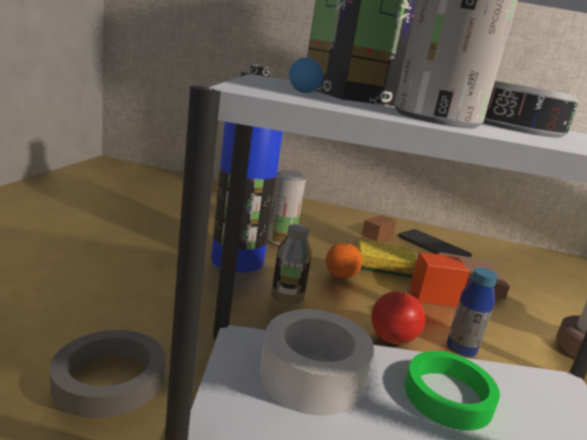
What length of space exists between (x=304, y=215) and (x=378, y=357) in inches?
20.64

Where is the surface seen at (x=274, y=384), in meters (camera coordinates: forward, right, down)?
(0.461, -0.018, 0.162)

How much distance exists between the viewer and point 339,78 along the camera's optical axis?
0.370 m

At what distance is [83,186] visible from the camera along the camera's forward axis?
3.299 feet

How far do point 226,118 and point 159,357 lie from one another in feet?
0.990

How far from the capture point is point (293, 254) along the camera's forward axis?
649 millimetres

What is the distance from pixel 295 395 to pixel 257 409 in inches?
1.51

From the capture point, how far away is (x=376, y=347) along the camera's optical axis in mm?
571

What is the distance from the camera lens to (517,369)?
56.7cm

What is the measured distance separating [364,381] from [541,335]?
37.9 centimetres

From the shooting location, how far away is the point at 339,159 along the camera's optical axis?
3.664ft

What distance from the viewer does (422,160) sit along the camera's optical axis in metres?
1.076

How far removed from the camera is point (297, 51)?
1.060 meters

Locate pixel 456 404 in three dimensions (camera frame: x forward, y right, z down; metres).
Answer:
(0.455, 0.163, 0.184)
